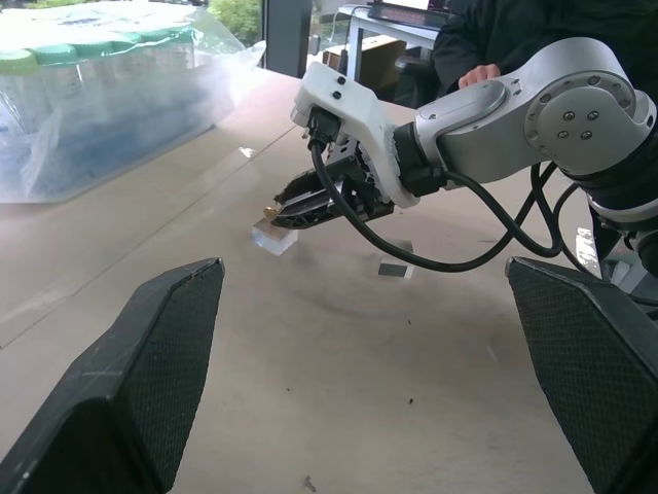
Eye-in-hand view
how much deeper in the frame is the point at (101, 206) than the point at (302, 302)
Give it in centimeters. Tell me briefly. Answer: 6.7 cm farther.
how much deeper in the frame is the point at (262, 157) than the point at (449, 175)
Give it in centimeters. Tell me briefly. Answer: 22.5 cm farther.
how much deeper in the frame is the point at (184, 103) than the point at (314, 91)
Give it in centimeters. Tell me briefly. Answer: 23.9 cm farther.
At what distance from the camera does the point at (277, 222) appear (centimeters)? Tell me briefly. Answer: 34.0 cm, roughly.
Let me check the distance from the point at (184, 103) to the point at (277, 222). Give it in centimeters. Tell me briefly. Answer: Close to 23.9 cm.
